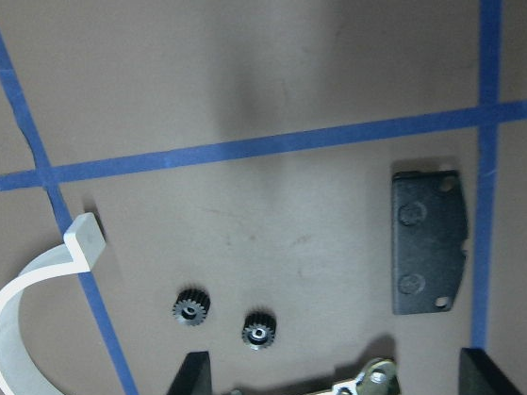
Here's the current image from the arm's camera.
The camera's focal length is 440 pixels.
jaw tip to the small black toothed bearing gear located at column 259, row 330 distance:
5 inches
